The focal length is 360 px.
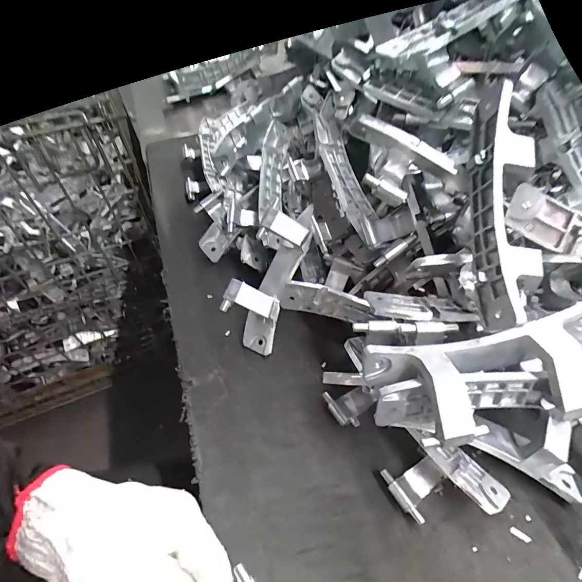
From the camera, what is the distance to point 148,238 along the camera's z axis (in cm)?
70.9

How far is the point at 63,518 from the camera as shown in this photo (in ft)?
0.726

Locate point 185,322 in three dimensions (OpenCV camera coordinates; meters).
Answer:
(-0.108, 0.032, 0.371)

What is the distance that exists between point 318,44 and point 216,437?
1.469 feet

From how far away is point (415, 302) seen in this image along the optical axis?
26.7cm

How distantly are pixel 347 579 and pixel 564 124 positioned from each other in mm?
341

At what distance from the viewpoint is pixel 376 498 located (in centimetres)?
26.7

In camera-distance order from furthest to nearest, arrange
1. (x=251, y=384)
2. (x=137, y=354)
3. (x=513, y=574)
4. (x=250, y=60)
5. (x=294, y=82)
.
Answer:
1. (x=137, y=354)
2. (x=250, y=60)
3. (x=294, y=82)
4. (x=251, y=384)
5. (x=513, y=574)

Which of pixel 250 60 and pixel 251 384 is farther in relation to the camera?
pixel 250 60

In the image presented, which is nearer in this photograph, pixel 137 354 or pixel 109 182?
pixel 109 182

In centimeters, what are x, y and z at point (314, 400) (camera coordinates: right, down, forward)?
(2.0, 9.4, 31.1)

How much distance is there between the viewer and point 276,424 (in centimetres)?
30.7

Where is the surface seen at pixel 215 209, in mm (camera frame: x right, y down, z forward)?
(-87, -94, 417)

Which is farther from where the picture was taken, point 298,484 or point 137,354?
point 137,354

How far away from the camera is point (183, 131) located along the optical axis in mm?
541

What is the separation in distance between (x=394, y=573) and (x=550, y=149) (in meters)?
0.312

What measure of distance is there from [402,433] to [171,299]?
0.261 metres

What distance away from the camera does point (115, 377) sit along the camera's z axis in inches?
38.28

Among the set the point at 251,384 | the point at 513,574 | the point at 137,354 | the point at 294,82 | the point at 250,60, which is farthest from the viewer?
the point at 137,354

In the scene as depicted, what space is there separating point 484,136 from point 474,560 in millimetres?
281

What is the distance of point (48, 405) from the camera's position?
95.3 cm

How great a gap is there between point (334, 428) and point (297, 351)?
0.074 m

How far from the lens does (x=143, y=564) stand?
22.1cm
